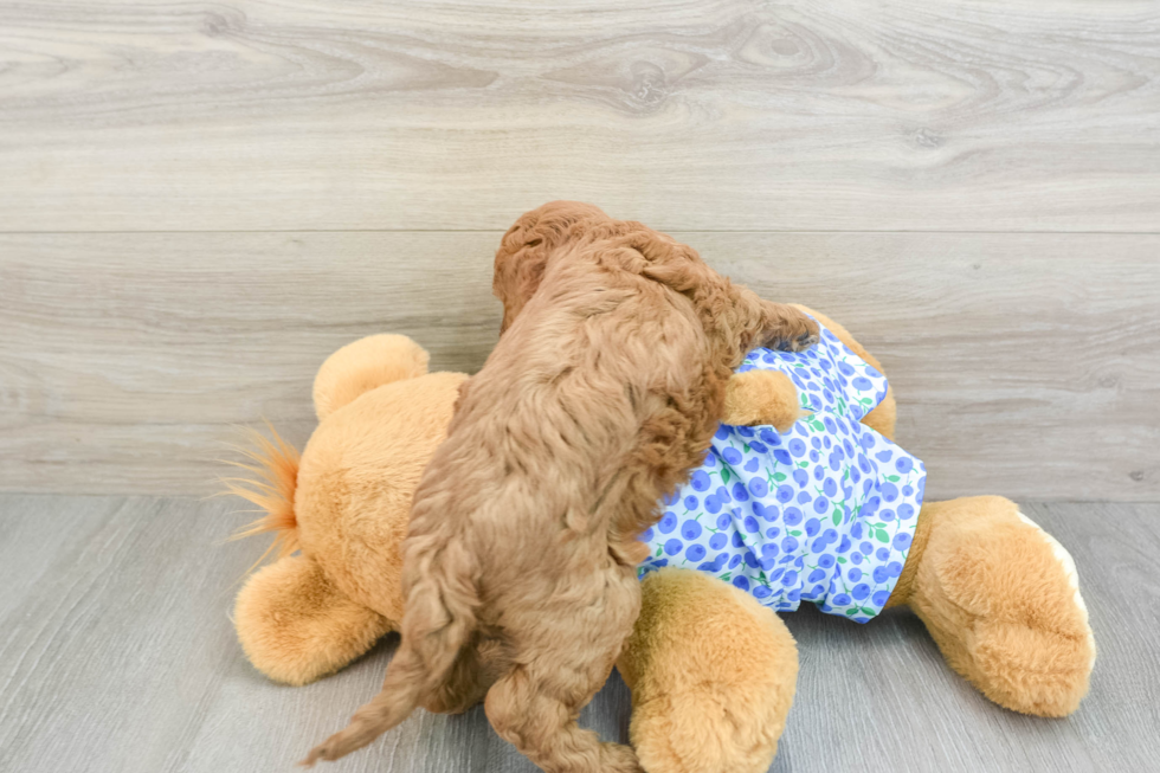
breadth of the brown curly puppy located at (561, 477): 117 millimetres
